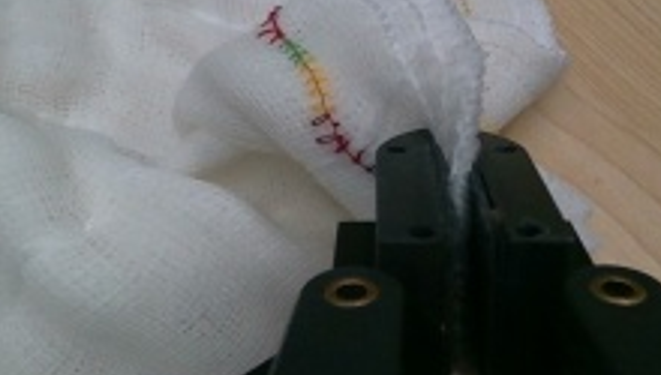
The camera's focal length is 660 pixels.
which is nearer, pixel 548,88 or pixel 142,184
That's pixel 142,184.
What's the range from the camera to pixel 614,277 (centimetres)?
The camera is 6.9 centimetres from pixel 614,277.
I'd like the distance from the camera to the cloth at 25,124. In centimetres, please.
Close to 16.2 centimetres.
Given 10 centimetres, is pixel 368,325 nearer the camera than that? True or false?
True.
What depth would a depth sensor at the camera report for pixel 271,163 (centimetres)?
About 15.8 centimetres.
depth from camera for pixel 575,145
In centimetres, please.
17.7 centimetres from the camera.
I'm checking: pixel 497,82 further than 7.4 centimetres from the camera? True or false?
True.
Determine the distance from pixel 575,145 to pixel 368,325. In centimetres, please.
About 13.2 centimetres, straight-line.
